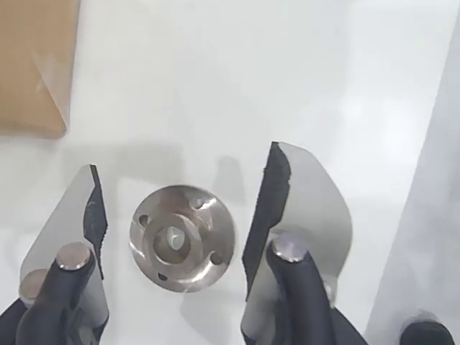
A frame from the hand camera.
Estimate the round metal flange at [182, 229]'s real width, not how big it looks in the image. roughly 5.7 cm
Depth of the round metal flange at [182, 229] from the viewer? That's 17.7 cm.
